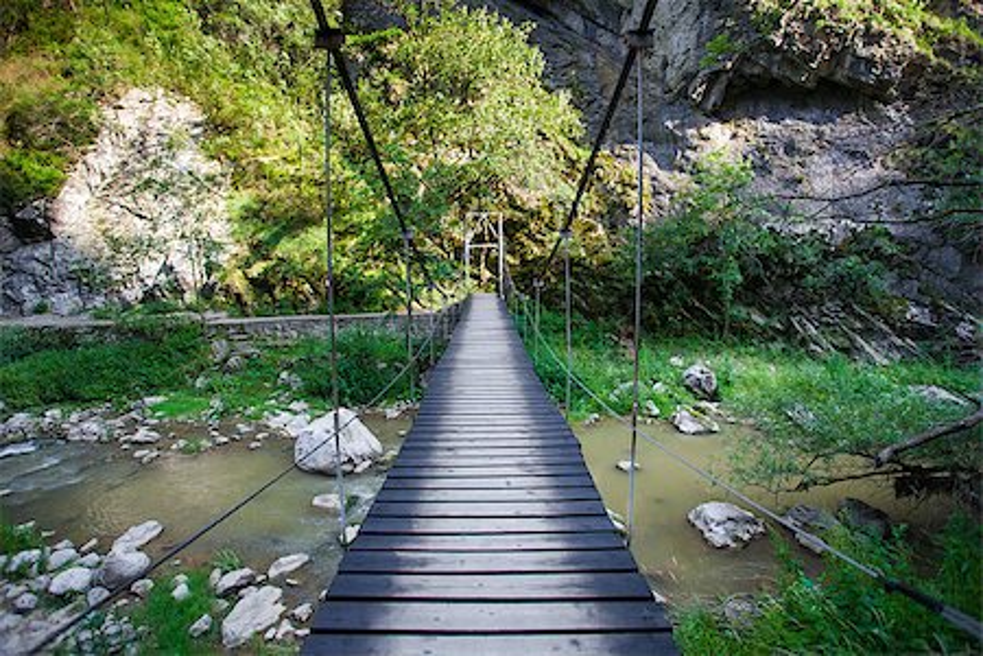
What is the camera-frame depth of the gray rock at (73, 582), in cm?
258.6
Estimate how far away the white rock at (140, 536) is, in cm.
307.6
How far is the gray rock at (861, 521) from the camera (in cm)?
301.6
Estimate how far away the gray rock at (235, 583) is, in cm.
263.1
